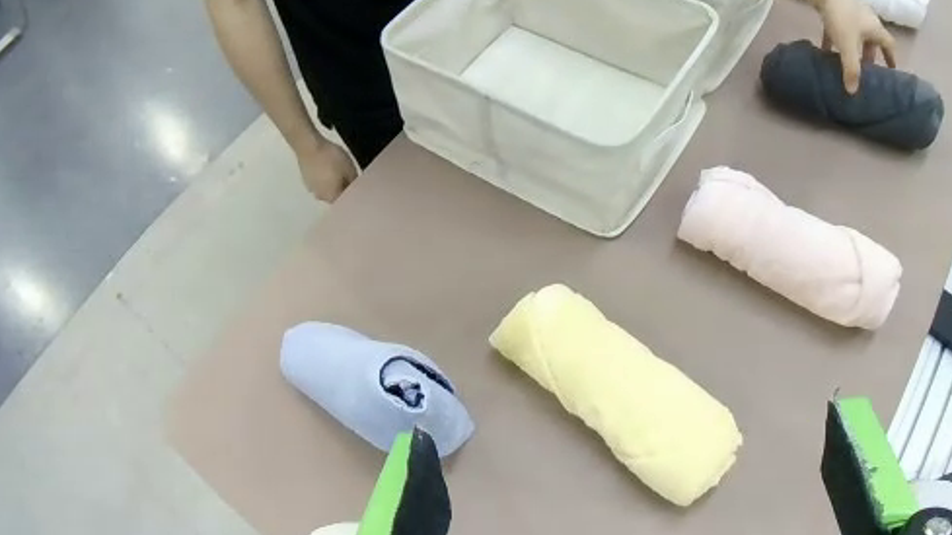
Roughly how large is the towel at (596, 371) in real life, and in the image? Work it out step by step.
Physical size ≈ 22.0 cm
Opposite edges: (516, 304), (722, 476)
Size in pixels = sqrt((722 - 516)^2 + (476 - 304)^2) = 268 px
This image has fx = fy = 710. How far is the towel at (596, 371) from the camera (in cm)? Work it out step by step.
Depth = focal length * physical size / size in pixels = 710 * 22.0 / 268 = 58.3 cm
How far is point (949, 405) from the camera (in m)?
0.741
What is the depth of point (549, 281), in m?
0.676
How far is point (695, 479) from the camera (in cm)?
51.3
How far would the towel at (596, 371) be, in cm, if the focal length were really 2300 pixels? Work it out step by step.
Depth = focal length * physical size / size in pixels = 2300 * 22.0 / 268 = 188.8 cm
